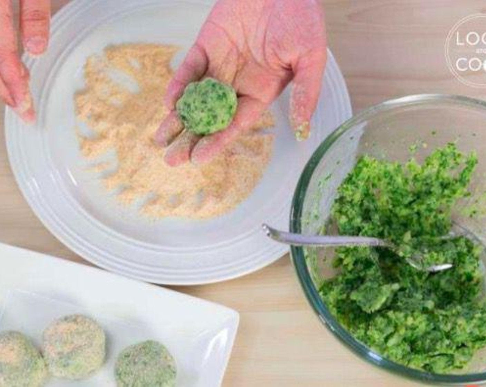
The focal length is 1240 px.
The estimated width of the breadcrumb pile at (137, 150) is 16 cm.
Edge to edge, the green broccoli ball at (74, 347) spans 5 cm.
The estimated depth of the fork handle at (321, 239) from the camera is 88 cm.
